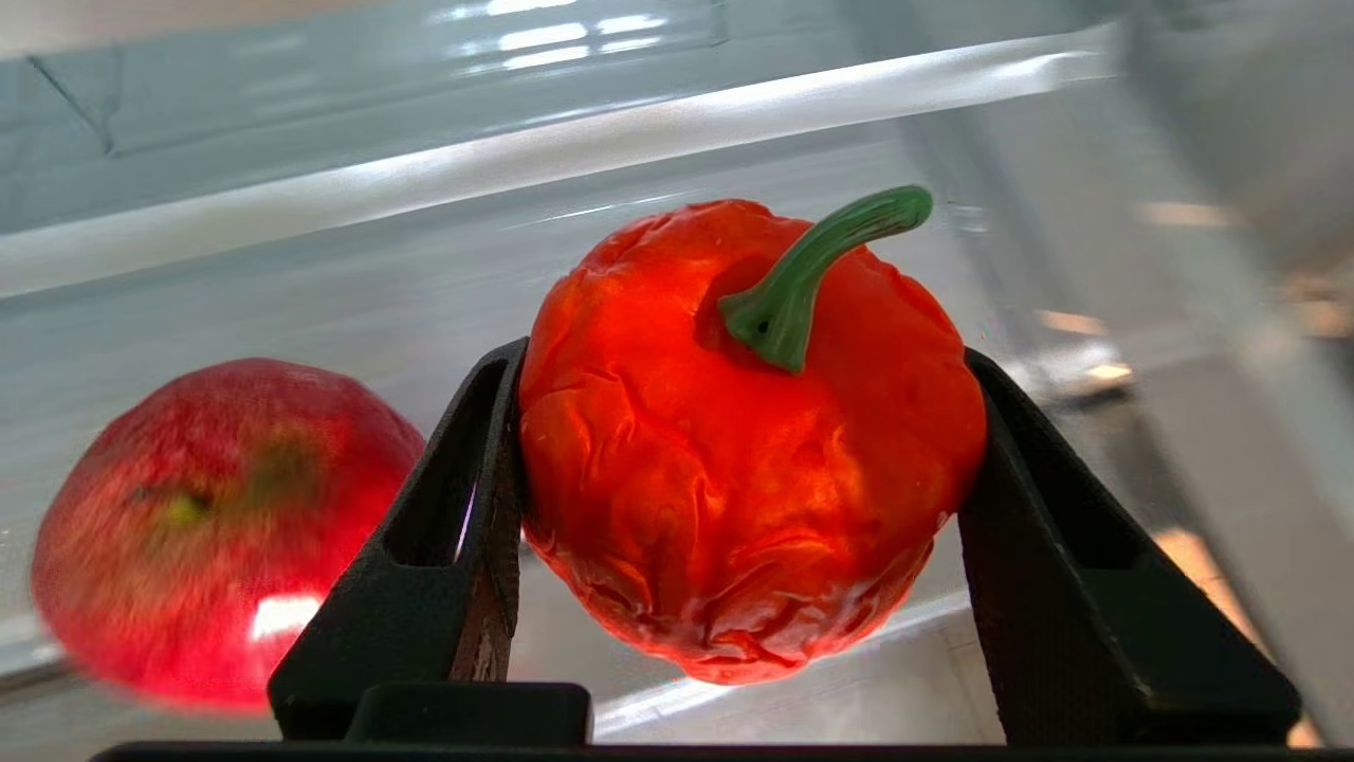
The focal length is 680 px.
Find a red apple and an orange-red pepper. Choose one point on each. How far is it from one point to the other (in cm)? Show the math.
Red apple: pixel (227, 493), depth: about 13.6 cm
Orange-red pepper: pixel (754, 424), depth: about 8.2 cm
Offset in the image plane: about 10.2 cm
Depth offset = 13.6 - 8.2 = 5.4 cm
Straight-line distance = sqrt(offset in the image plane^2 + depth offset^2) = sqrt(10.2^2 + 5.4^2) = 11.5 cm
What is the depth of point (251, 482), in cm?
13.7
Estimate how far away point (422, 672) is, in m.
0.06
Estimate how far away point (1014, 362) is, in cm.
24.9
